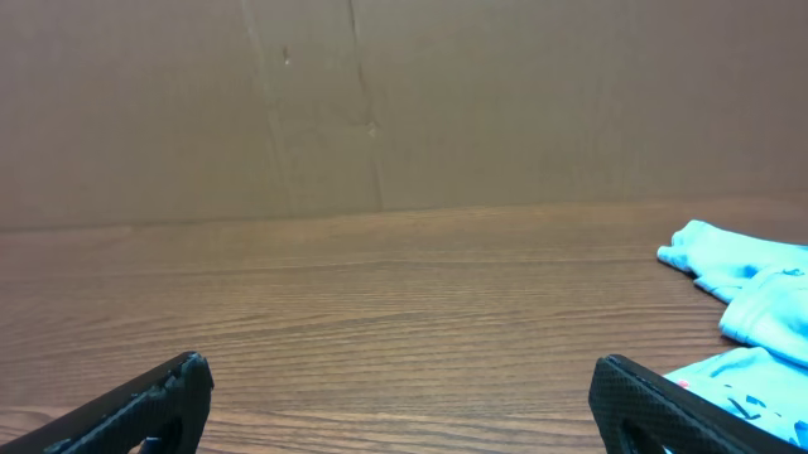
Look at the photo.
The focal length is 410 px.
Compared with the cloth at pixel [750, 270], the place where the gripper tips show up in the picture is lower.
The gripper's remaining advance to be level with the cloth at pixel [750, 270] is 10.3 inches.
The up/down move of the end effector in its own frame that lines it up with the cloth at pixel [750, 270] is 5.0 inches down.
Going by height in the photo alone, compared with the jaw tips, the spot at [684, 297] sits higher.
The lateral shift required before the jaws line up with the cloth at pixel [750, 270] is 13.0 inches to the right.
